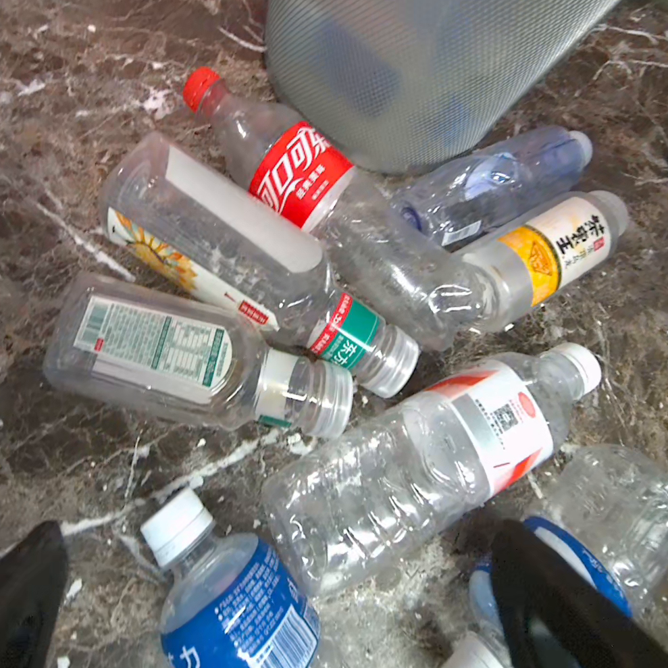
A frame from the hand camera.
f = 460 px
Which direction, right or left from the camera's perspective, does the red-and-white-labelled bottle seen at <445, 448> travel if someone pushes it directly away from the blue-labelled bottle seen at <242, 616>?
[A] right [B] left
A
From the camera's view, which way would the red-and-white-labelled bottle seen at <445, 448> have to be slid to move it away from the gripper, right or left?
[A] right [B] left
A
If the photo were read like a map with north at the top, which of the blue-labelled bottle seen at <242, 616> or the red-and-white-labelled bottle seen at <445, 448> would be further south?
[A] the blue-labelled bottle [B] the red-and-white-labelled bottle
A
If the photo were rotated 90 degrees clockwise, which would be further right: the red-and-white-labelled bottle seen at <445, 448> or the blue-labelled bottle seen at <242, 616>?
[A] the red-and-white-labelled bottle [B] the blue-labelled bottle
A
